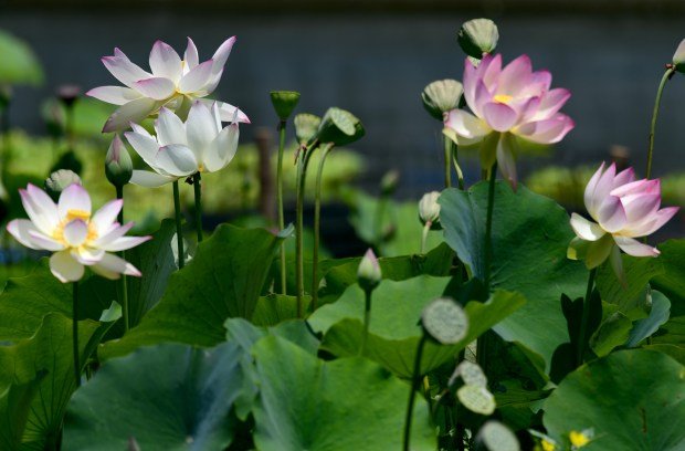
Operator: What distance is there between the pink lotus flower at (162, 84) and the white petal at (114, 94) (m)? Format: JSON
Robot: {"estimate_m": 0.08}
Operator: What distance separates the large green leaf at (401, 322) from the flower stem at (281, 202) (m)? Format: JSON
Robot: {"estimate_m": 0.42}
